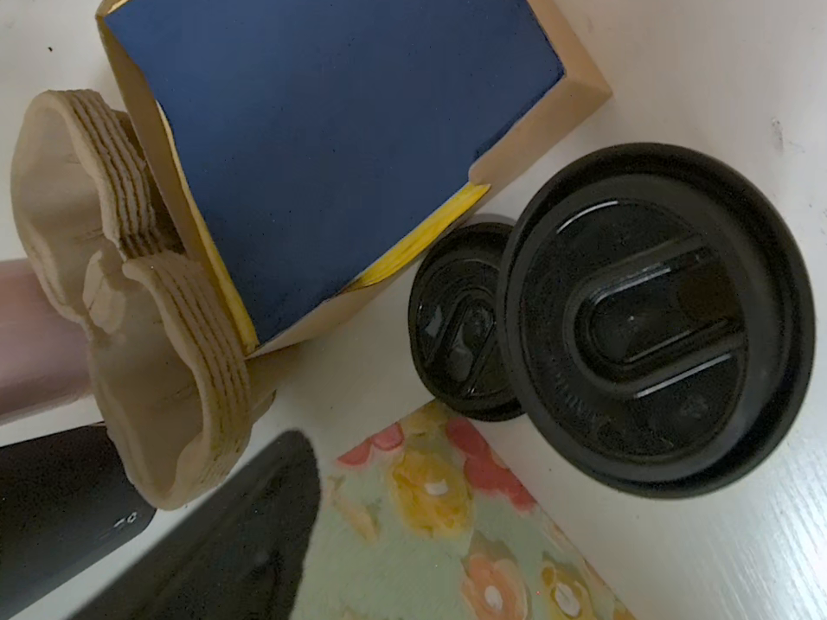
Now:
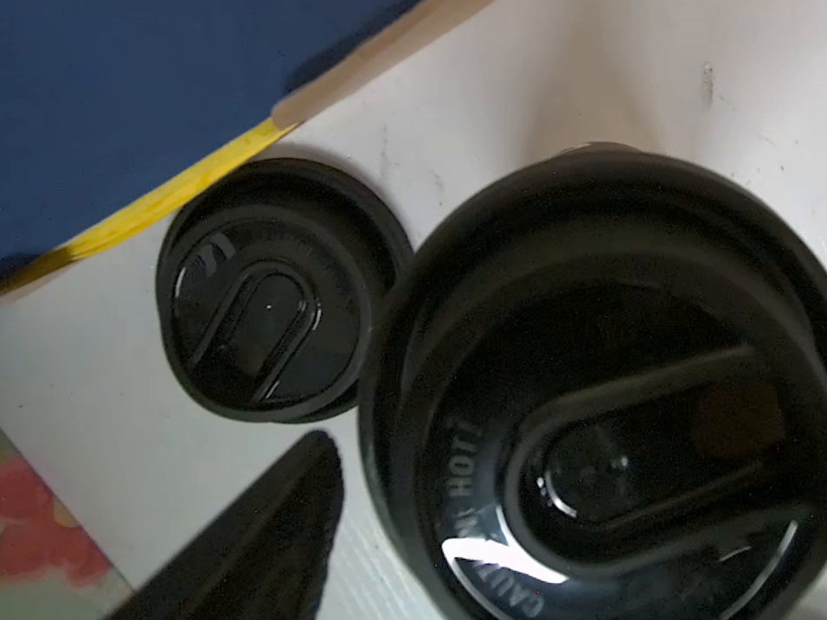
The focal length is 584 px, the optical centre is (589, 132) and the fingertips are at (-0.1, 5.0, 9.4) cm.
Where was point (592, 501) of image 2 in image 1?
[619, 345]
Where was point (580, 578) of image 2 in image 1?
[616, 396]
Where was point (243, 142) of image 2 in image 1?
[458, 198]
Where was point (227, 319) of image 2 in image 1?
[448, 334]
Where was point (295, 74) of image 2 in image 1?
[480, 148]
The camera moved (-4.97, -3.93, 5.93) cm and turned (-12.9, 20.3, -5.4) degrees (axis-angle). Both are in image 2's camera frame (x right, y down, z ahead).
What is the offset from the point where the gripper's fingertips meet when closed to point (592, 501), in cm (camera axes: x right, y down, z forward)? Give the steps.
Match in image 1: (619, 345)
Lens distortion: small
Corrected for the turn = (619, 345) rotated by (12.9, -20.3, 5.4) degrees = (396, 203)
Disparity in y = 203 - 501 = -298 px
Pixels from centre = 203 - 132 = 71 px
Depth = (focal length × move down - pixels from centre × move ahead) / disparity = (584 × (-3.93) - 71 × 5.93) / (-298) = (-2295.12 - 421.03) / (-298) = -2716.15 / (-298) = 9.1 cm
Right of the camera ≈ 0.0 cm
Down from the camera ≈ 5.4 cm
Offset = (right, down, depth) - fingertips = (0.0, 5.4, 9.1) - (-0.1, 5.0, 9.4) = (0.1, 0.4, -0.3) cm
Between the fingers? yes
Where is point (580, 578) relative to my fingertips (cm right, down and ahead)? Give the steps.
Match in image 1: (616, 396)
Lens distortion: small
Corrected for the turn = (616, 396) rotated by (12.9, -20.3, 5.4) degrees = (389, 250)
Disparity in y = 250 - 578 = -328 px
Pixels from centre = 250 - 132 = 118 px
Depth = (focal length × move down - pixels from centre × move ahead) / disparity = (584 × (-3.93) - 118 × 5.93) / (-328) = (-2295.12 - 699.74) / (-328) = -2994.86 / (-328) = 9.1 cm
Right of the camera ≈ -0.2 cm
Down from the camera ≈ 6.6 cm
Offset = (right, down, depth) - fingertips = (-0.2, 6.6, 9.1) - (-0.1, 5.0, 9.4) = (-0.1, 1.6, -0.3) cm
Between the fingers? maybe
